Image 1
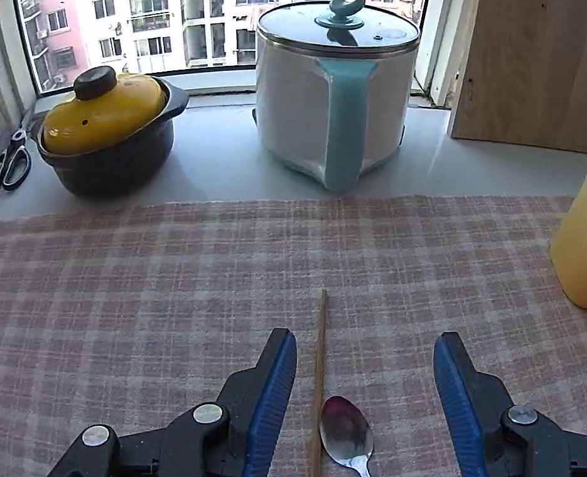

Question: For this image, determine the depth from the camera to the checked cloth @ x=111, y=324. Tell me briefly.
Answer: 298mm.

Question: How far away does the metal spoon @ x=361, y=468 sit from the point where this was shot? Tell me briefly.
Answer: Somewhere near 222mm.

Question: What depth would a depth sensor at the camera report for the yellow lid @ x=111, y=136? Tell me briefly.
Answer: 341mm, roughly.

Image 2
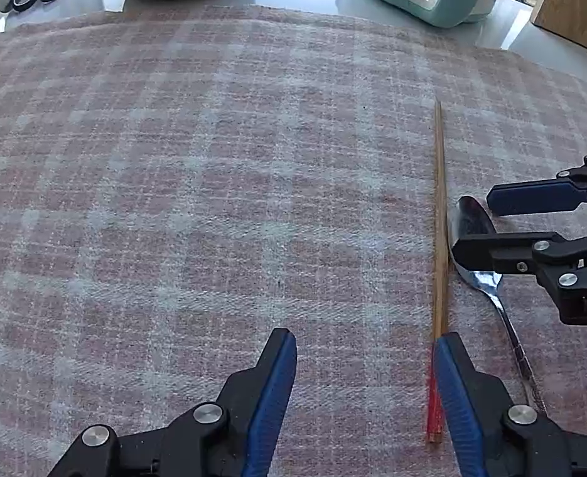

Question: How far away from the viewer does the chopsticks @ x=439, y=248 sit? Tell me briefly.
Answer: I'd estimate 195mm.

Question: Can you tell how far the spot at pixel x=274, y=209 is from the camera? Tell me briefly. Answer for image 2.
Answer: About 200mm from the camera.

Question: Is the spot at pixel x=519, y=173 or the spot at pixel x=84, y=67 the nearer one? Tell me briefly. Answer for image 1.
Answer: The closer one is the spot at pixel x=519, y=173.

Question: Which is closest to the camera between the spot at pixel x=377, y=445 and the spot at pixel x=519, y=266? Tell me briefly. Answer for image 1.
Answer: Closer: the spot at pixel x=377, y=445

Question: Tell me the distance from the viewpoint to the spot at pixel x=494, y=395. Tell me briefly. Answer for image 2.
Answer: The camera is 77mm from the spot at pixel x=494, y=395.

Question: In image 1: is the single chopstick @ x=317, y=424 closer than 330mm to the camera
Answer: Yes

